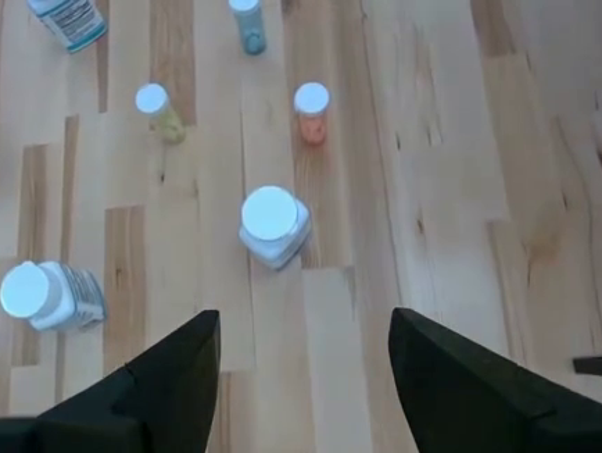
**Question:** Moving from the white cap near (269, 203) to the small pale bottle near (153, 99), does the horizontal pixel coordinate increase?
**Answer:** no

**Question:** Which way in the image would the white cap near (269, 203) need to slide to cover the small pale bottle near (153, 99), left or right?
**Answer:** left

